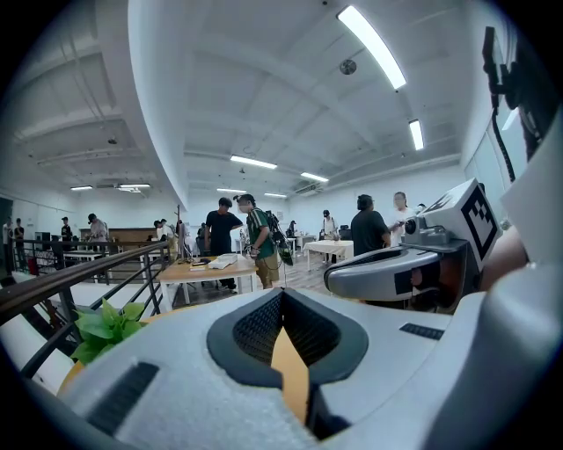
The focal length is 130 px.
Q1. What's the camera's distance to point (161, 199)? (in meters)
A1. Around 4.45 m.

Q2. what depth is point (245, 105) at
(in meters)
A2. Around 2.12 m.

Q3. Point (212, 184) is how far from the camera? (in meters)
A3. Around 5.46 m.

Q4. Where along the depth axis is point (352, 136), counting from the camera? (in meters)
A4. Around 3.27 m.

